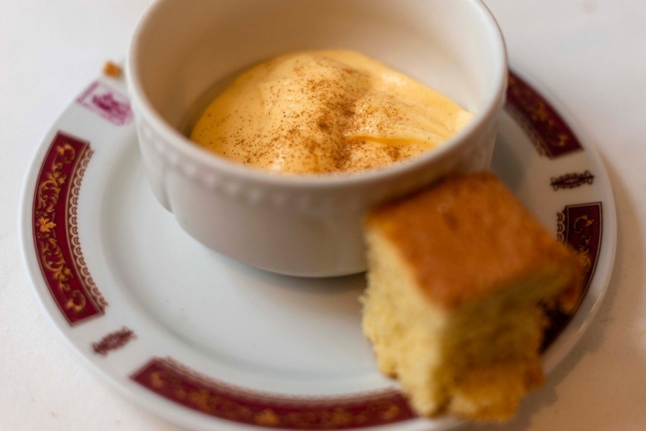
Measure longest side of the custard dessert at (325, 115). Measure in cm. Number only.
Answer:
7.6
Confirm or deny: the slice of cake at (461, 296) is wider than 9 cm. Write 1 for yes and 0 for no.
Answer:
0
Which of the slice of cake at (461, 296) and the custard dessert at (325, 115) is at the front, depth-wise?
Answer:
slice of cake
